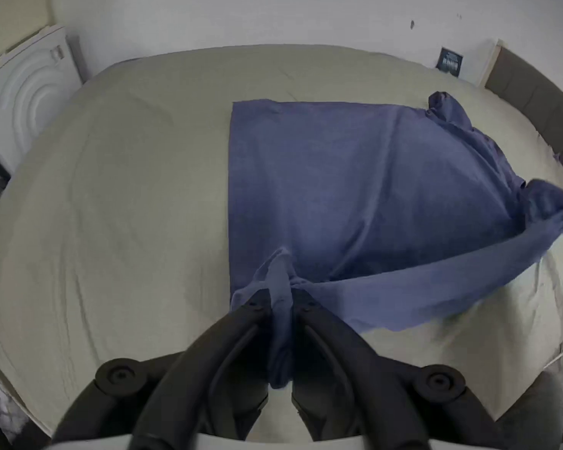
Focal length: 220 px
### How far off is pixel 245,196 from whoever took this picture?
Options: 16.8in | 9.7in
9.7in

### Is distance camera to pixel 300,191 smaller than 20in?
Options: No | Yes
Yes

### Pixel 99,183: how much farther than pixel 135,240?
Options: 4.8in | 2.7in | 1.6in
1.6in

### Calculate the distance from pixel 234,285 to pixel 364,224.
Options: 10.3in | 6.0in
6.0in

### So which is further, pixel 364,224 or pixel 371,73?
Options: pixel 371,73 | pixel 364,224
pixel 371,73

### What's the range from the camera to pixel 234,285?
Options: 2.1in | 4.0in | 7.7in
7.7in

